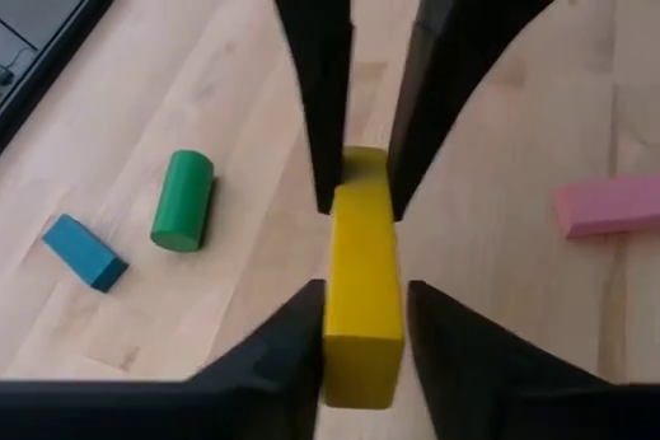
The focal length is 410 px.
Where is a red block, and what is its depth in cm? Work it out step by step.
Pixel: (636, 202)
Edge pixels: (642, 176), (649, 228)
Apparent size = sqrt((649 - 642)**2 + (228 - 176)**2) = 52 px
Physical size ~ 2.5 cm
Depth = focal length * physical size / apparent size = 410 * 2.5 / 52 = 19.7 cm
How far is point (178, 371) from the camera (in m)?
0.23
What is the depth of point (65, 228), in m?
0.29
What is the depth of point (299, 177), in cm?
27.1
